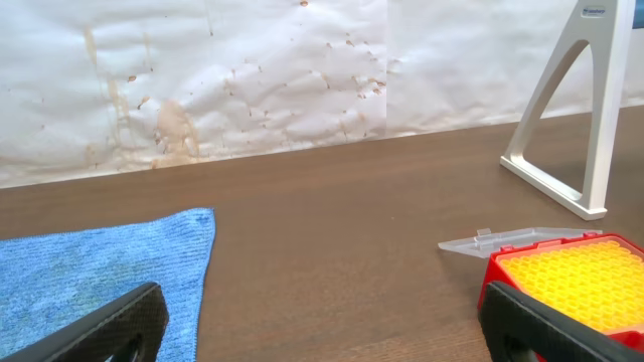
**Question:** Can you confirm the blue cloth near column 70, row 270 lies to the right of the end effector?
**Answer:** no

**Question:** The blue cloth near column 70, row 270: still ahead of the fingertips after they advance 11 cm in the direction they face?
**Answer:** yes

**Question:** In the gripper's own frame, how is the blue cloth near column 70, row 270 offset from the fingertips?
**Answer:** 28.3 cm left; 17.4 cm down; 18.8 cm forward

